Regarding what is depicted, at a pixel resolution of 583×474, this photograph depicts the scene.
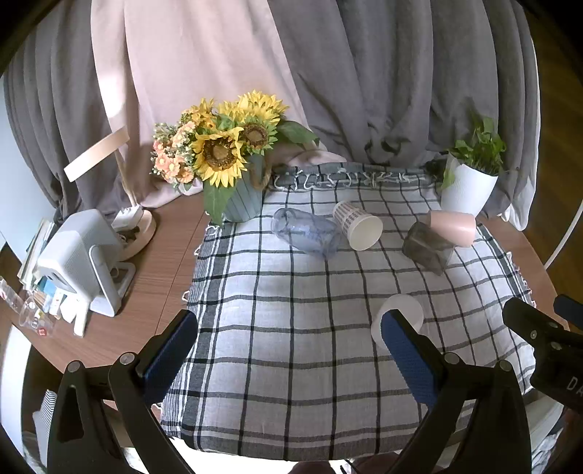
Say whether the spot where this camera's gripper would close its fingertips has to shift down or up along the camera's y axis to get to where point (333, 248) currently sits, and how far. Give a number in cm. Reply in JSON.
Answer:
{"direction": "up", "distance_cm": 3.3}

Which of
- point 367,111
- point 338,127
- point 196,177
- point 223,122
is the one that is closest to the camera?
point 223,122

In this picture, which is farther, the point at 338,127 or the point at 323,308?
the point at 338,127

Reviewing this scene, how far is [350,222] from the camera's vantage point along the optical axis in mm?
391

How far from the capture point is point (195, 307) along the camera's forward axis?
13.94 inches

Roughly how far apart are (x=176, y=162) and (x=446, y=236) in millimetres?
509

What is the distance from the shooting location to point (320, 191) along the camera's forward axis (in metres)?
0.56

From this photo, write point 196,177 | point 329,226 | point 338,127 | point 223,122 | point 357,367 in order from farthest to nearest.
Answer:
1. point 338,127
2. point 329,226
3. point 196,177
4. point 223,122
5. point 357,367

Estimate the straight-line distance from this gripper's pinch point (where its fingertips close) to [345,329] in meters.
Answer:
0.22

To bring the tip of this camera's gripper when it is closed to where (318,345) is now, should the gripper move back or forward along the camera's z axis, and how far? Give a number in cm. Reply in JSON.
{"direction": "forward", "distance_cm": 16.8}

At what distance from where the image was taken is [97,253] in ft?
0.97

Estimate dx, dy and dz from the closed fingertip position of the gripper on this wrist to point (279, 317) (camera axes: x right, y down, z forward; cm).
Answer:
(-1.5, 7.4, 20.4)

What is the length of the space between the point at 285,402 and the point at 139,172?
708 mm

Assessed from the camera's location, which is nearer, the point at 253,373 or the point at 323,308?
the point at 253,373

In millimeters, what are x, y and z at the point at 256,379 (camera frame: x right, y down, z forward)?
(-45, 182, 269)

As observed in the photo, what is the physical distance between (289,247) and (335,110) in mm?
343

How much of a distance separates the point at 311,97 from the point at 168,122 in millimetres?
366

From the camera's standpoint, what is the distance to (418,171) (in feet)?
1.78

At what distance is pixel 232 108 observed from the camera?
32.7 cm

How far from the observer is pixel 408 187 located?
0.55 metres

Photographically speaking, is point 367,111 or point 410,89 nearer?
point 410,89

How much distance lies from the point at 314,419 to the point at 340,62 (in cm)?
62.4

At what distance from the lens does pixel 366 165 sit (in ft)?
1.84

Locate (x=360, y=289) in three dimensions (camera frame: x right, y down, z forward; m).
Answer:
(0.119, 0.070, 0.355)

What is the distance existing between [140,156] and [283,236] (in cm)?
51.9

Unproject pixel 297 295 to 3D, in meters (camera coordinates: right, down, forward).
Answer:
(0.013, 0.078, 0.360)

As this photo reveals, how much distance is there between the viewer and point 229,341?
31.1 cm
